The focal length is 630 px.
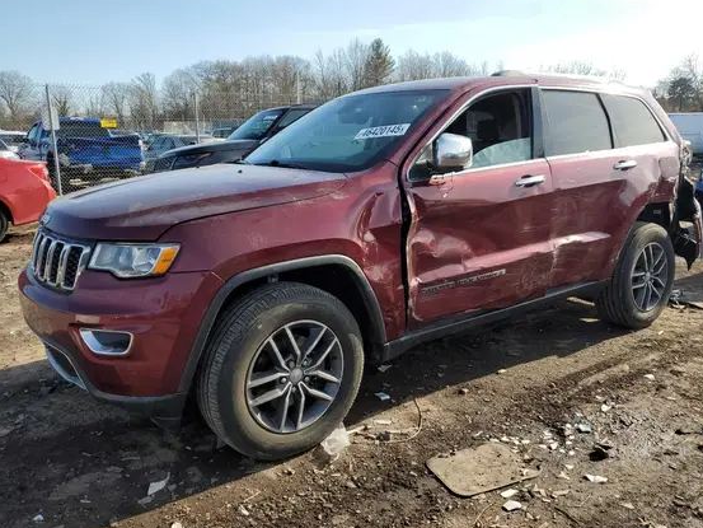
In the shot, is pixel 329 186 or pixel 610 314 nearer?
pixel 329 186

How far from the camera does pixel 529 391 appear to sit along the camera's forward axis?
12.9 feet

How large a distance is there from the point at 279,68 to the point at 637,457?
2465cm

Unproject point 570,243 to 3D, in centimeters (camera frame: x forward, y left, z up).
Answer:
(418, -146, 14)

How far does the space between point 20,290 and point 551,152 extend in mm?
3244

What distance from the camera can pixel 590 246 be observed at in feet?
14.2

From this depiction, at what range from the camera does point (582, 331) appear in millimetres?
5014

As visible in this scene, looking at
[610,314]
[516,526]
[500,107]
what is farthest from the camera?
[610,314]

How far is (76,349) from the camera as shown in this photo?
111 inches

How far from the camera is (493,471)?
120 inches

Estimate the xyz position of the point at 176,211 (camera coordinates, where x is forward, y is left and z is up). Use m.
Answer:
(2.81, 0.78, 0.23)

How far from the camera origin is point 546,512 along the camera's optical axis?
2.73m

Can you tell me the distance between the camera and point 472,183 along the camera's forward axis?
142 inches

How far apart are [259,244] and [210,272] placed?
0.26 metres

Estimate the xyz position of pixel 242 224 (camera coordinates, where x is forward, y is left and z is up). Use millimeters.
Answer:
(2841, 493, 178)

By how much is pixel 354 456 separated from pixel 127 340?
128 centimetres

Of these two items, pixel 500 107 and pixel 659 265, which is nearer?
pixel 500 107

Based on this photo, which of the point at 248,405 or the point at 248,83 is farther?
the point at 248,83

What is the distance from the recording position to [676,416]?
361 centimetres

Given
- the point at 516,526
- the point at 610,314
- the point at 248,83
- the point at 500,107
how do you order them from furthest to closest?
the point at 248,83 > the point at 610,314 > the point at 500,107 > the point at 516,526

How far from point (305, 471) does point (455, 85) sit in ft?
7.86

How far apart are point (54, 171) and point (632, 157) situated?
12.2 meters

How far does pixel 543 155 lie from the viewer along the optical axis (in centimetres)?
404
